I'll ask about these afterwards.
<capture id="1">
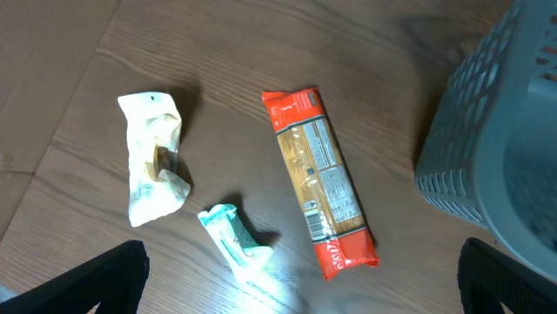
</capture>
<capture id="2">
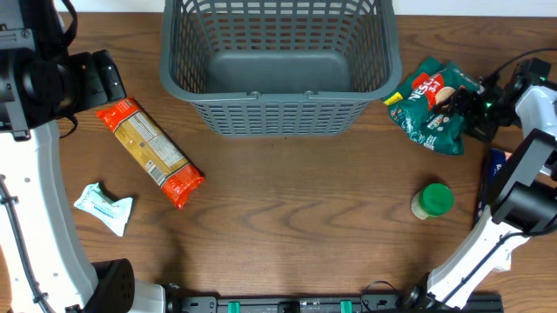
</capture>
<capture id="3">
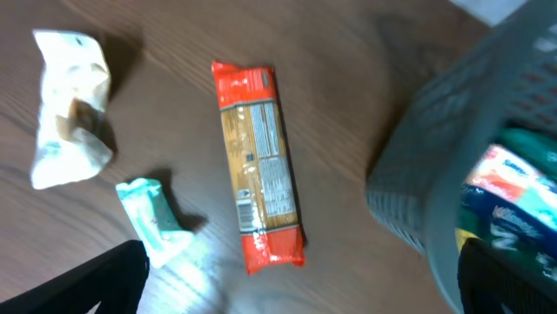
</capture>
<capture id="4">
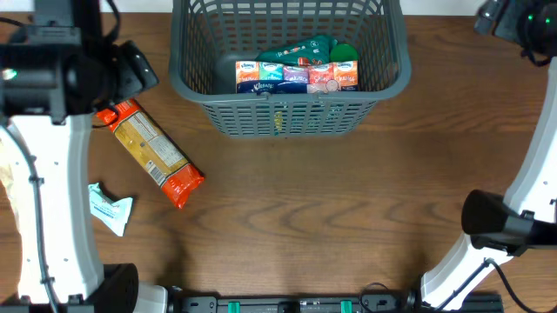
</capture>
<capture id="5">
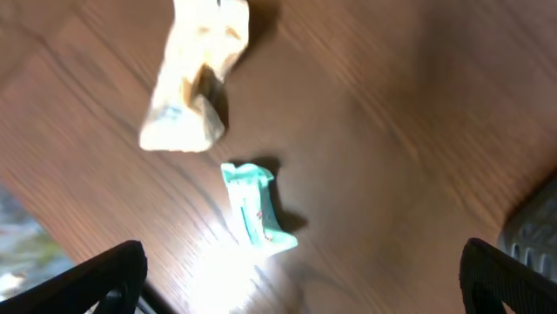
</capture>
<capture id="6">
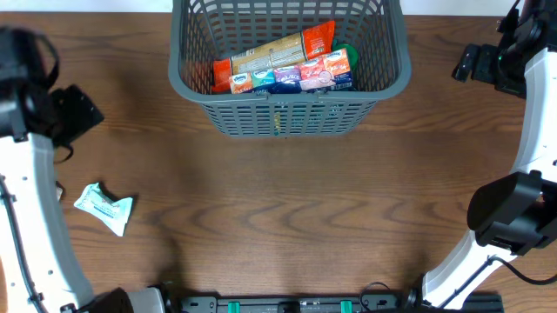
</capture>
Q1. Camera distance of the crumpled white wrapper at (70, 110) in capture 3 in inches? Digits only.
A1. 14.9

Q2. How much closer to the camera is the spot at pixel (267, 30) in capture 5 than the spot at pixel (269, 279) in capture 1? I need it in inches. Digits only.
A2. 2.6

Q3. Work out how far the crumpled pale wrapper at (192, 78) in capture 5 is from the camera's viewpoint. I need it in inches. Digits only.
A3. 13.7

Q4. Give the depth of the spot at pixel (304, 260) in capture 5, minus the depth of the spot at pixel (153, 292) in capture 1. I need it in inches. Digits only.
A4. -3.7

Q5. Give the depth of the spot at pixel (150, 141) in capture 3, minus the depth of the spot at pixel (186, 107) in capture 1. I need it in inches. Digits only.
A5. -3.1

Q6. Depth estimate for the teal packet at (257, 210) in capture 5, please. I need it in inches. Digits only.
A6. 13.3

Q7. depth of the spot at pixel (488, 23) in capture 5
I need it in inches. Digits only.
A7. 14.5

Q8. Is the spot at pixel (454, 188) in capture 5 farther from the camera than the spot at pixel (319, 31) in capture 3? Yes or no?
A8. No

